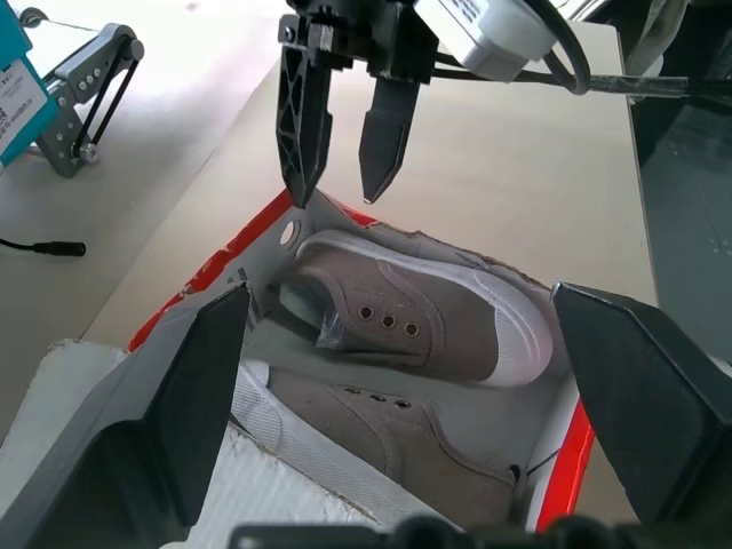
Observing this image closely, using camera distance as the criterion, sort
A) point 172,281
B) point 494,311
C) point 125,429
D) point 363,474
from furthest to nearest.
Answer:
point 172,281
point 494,311
point 363,474
point 125,429

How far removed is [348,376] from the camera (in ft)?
0.89

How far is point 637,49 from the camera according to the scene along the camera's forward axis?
70.9 cm

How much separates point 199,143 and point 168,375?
1.245 ft

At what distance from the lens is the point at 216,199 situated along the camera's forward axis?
36.3 centimetres

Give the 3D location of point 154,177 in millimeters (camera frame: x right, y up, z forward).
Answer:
(-178, 81, 375)

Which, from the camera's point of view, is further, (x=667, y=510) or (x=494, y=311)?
(x=494, y=311)

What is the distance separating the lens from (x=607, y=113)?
44.7 cm

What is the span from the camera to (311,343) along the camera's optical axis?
11.12 inches

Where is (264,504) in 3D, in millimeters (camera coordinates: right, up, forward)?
(-42, -94, 184)

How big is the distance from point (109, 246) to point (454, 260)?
253 millimetres

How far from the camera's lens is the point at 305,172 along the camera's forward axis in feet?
0.76

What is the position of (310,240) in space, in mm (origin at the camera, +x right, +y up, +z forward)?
(-35, 21, 275)

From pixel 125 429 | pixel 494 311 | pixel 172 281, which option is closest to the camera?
pixel 125 429

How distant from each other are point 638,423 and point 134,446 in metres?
0.08

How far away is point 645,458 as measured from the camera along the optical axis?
7.2 cm

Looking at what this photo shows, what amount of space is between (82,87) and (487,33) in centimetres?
33.9

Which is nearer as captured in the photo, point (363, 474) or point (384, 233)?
point (363, 474)

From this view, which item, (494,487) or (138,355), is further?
(494,487)

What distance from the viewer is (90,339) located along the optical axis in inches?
11.24

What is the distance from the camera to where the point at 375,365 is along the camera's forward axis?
27.3 cm

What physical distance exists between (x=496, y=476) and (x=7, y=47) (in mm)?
365

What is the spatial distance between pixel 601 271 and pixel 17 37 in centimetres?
41.6
